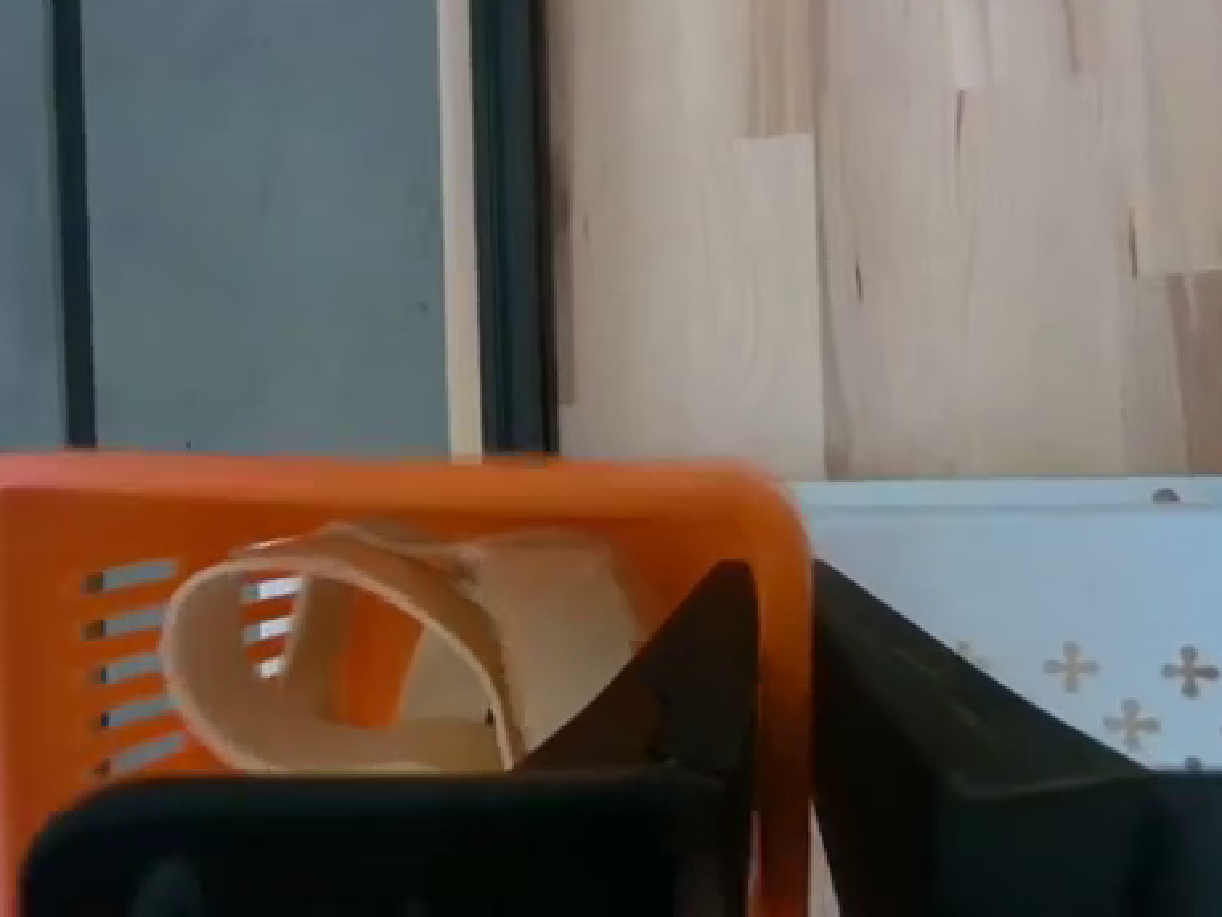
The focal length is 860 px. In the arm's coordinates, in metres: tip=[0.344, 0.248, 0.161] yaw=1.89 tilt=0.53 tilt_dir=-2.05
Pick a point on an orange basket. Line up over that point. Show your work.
Orange basket: pixel (78, 520)
Spot straight below the gripper: (943, 520)
Error right in the image ≈ -0.103 m
Error up in the image ≈ 0.010 m
Image right, in the arm's axes = (cos(yaw), sin(yaw)) = (cos(1.89), sin(1.89)) = (-0.314, 0.949)
Image up, in the arm's axes = (-sin(yaw), cos(yaw)) = (-0.949, -0.314)
Move = error right × image right + error up × image up = -0.103 × (-0.314, 0.949) + 0.010 × (-0.949, -0.314) = (0.023, -0.101) m
New position = tip + move = (0.344, 0.248) + (0.023, -0.101) = (0.367, 0.147) m
Distance to move = √(0.023² + (-0.101)²) = 0.104 m
Lined up before the move (within 0.02 m)? 0.104 ≥ 0.02, so no
